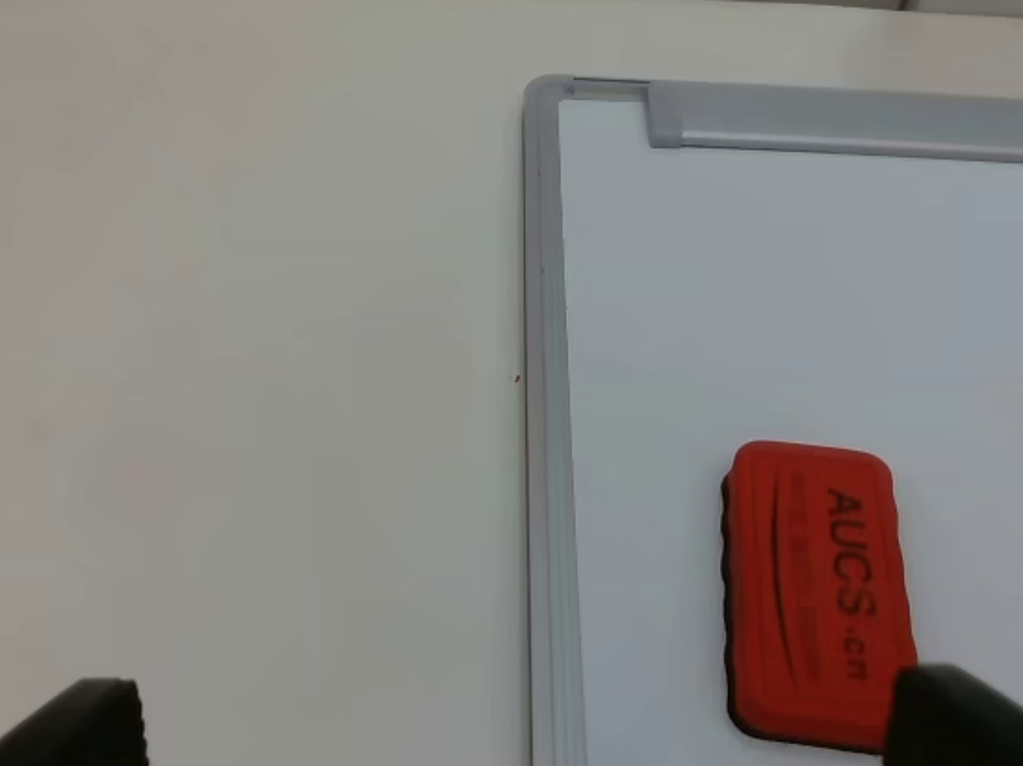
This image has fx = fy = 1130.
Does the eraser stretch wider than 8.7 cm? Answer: nope
